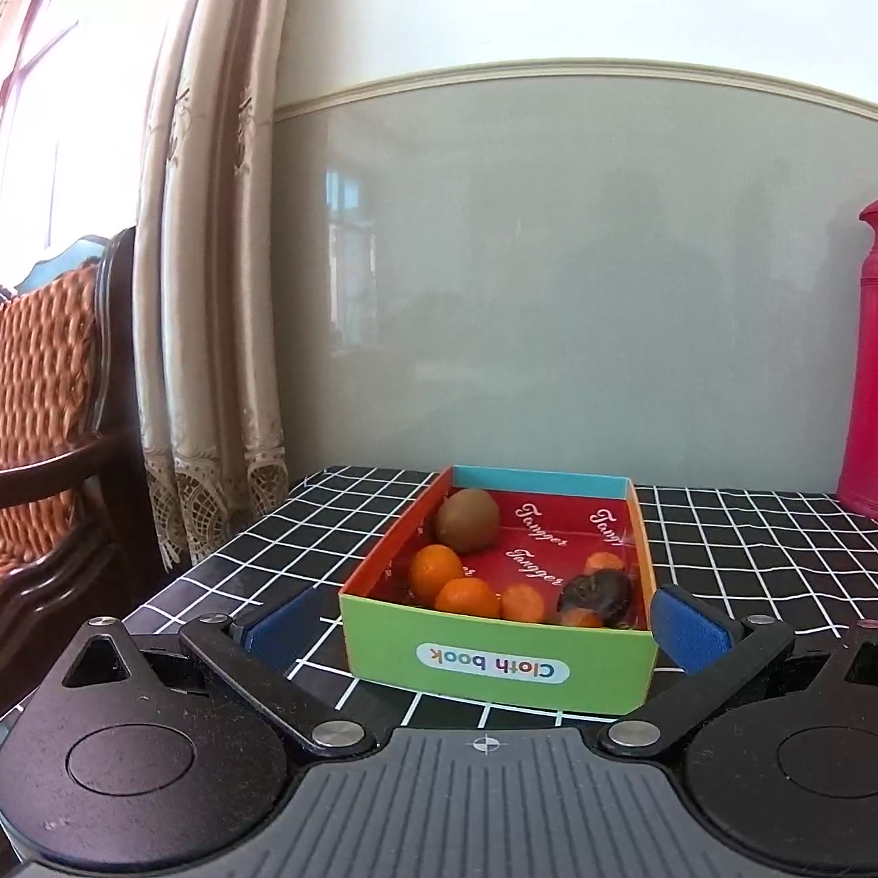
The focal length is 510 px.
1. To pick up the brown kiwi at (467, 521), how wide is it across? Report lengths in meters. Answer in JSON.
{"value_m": 0.056}
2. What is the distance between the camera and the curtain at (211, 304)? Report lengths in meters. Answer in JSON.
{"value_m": 0.576}
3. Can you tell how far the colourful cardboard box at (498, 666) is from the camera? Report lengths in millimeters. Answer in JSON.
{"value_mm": 242}
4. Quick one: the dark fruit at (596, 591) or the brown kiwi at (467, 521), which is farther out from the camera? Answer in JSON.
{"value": "brown kiwi"}
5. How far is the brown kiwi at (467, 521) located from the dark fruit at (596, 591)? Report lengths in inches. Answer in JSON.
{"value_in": 5.4}
